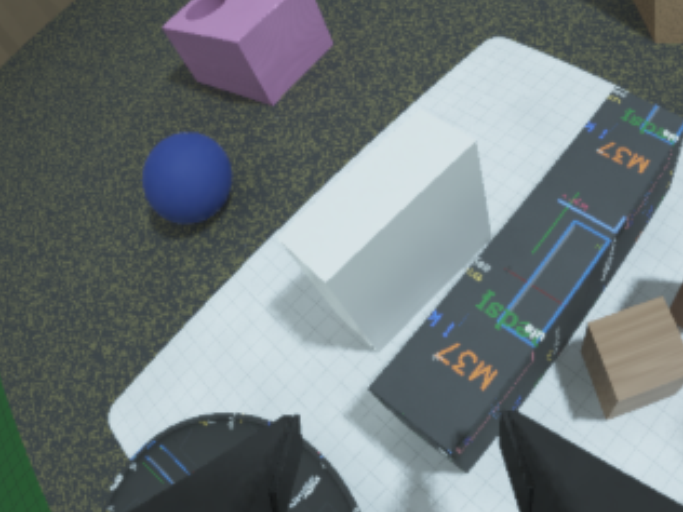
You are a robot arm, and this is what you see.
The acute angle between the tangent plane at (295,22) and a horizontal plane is 90 deg.
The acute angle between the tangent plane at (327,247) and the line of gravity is 90 deg.
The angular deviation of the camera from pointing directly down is 36 deg.
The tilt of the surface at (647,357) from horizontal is 0 deg.
